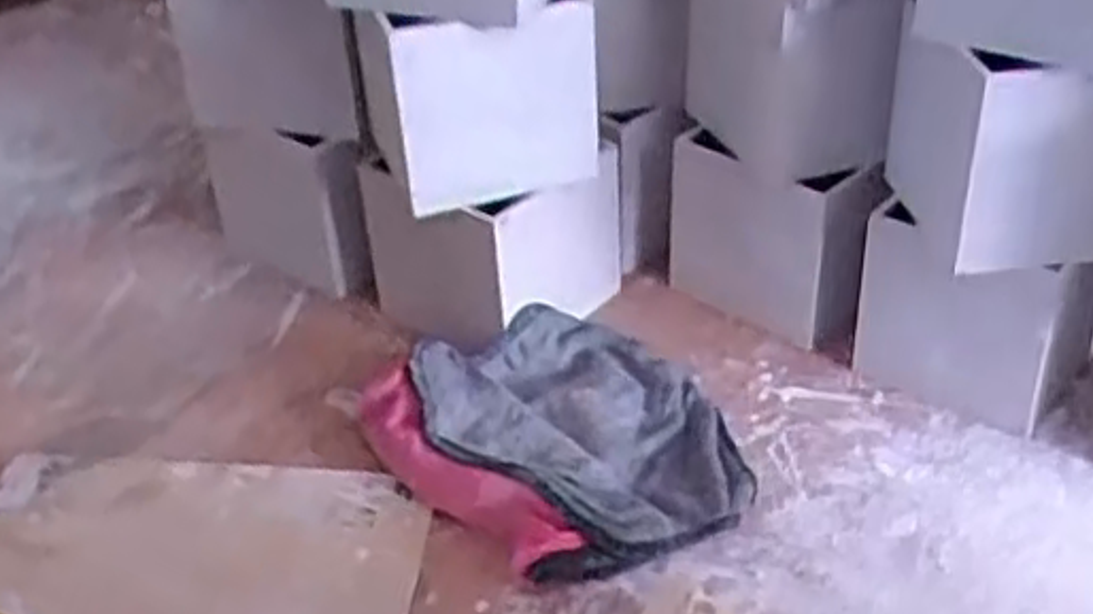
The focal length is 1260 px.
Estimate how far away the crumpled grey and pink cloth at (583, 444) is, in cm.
69.0
